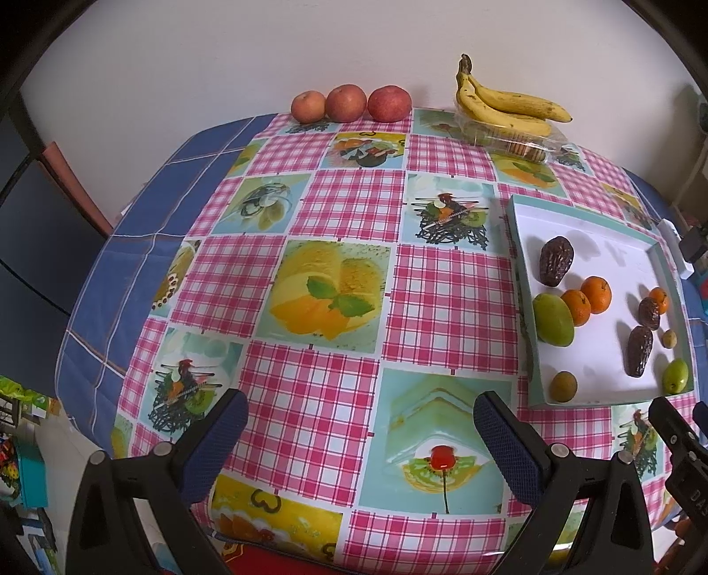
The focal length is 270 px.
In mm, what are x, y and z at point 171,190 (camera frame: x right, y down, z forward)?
(-358, -231, 392)

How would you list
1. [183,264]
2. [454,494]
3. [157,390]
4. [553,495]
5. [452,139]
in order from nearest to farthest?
[553,495] < [454,494] < [157,390] < [183,264] < [452,139]

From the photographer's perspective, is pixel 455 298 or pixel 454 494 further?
pixel 455 298

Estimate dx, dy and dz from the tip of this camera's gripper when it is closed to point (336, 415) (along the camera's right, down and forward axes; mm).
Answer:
(-17, 47, 73)

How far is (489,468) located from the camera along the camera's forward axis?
0.169m

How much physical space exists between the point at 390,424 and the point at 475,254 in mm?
184

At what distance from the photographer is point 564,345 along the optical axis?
18.6cm

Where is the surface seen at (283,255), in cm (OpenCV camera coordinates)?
(-8.0, -5.9, 28.0)

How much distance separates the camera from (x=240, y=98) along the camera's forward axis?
0.444m

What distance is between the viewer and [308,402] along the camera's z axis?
0.211m

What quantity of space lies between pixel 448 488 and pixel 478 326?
140 millimetres

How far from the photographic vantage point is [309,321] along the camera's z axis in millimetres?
244

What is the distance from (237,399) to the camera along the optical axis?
9.2cm

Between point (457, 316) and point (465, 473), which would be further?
point (457, 316)

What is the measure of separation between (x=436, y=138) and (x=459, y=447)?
1.393 feet

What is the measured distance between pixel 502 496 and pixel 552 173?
43.7 centimetres

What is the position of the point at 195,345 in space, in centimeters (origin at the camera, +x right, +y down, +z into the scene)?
(-16.9, 3.5, 24.4)

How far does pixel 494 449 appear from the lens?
3.22 inches

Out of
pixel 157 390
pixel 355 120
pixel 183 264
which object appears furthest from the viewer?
pixel 355 120

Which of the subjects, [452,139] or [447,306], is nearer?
[447,306]

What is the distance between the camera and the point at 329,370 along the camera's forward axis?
221 mm

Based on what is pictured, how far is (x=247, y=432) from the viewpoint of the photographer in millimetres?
201

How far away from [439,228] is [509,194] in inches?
4.80

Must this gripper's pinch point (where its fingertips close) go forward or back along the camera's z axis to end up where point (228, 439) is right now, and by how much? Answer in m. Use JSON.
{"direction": "back", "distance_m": 0.048}

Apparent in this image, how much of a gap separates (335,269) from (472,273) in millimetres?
136

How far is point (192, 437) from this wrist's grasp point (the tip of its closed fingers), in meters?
0.082

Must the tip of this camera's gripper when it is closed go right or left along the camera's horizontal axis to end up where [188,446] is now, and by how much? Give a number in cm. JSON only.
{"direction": "left", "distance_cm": 5.2}
